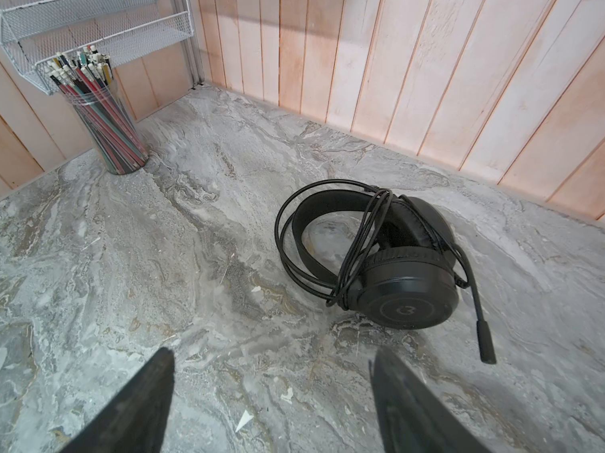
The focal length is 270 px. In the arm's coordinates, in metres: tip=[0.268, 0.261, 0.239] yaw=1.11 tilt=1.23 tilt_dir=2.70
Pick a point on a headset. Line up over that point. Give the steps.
Headset: at (395, 284)
Going straight down, the gripper lands at: (281, 438)
Offset right in the image ≈ 0.115 m
Offset up in the image ≈ 0.099 m
Image right, in the arm's axes = (cos(yaw), sin(yaw)) = (cos(1.11), sin(1.11)) = (0.445, 0.896)
Image up, in the arm's axes = (-sin(yaw), cos(yaw)) = (-0.896, 0.445)
Move = offset right × image right + offset up × image up = 0.115 × (0.445, 0.896) + 0.099 × (-0.896, 0.445) = (-0.038, 0.147) m
Target = tip + move = (0.268, 0.261) + (-0.038, 0.147) = (0.230, 0.408) m
Distance to move = √((-0.038)² + 0.147²) = 0.152 m
Lined up already (within 0.02 m)? 0.152 ≥ 0.02, so no
